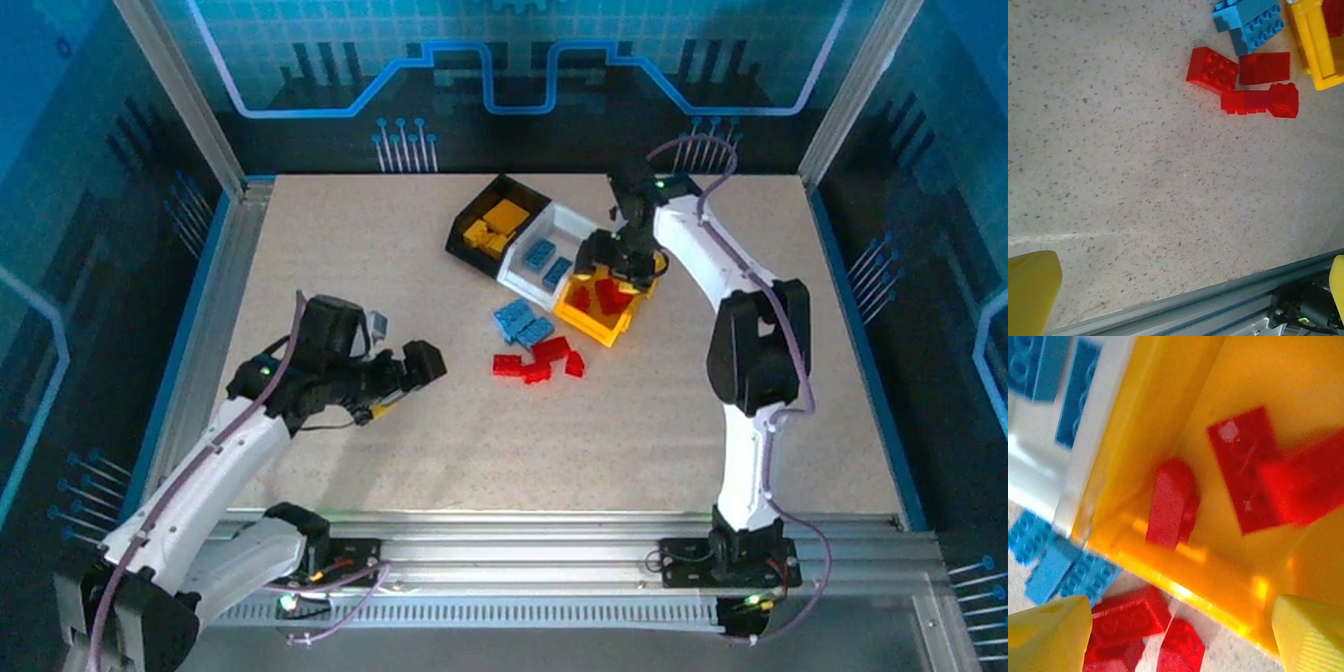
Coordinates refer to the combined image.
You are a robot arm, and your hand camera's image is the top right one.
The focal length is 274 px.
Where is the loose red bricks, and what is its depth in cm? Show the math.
Pixel: (1243, 80)
Endpoints: (1264, 52), (1265, 82)
Span in pixels = √((1265 - 1264)² + (82 - 52)²) = 30 px
Real span ≈ 3.1 cm
Distance = focal length · real span / span in pixels = 274 · 3.1 / 30 = 28.3 cm
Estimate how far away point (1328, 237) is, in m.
0.55
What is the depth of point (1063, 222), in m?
0.22
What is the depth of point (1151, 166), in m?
0.26
